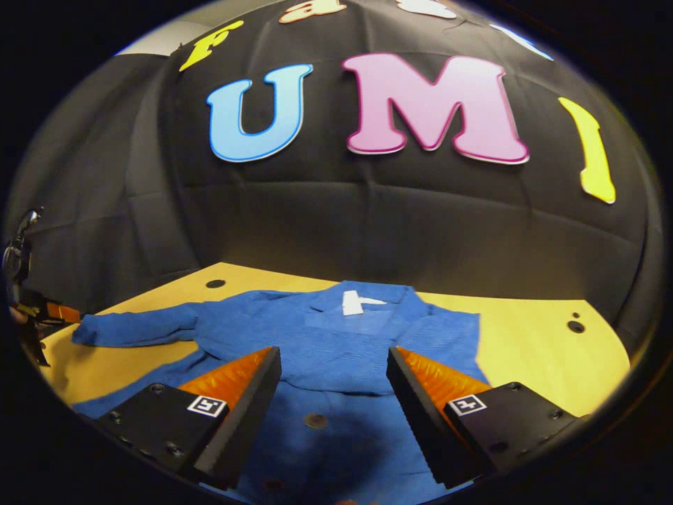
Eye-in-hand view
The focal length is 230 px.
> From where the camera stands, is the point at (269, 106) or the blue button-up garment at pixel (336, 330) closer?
Closer: the blue button-up garment at pixel (336, 330)
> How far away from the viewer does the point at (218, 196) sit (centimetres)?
Looks like 53.5 cm.
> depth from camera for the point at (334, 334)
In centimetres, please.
Somewhere near 30.8 cm.
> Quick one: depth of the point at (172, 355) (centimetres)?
The depth is 22.2 cm.
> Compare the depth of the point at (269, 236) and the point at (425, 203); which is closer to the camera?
The point at (425, 203) is closer.
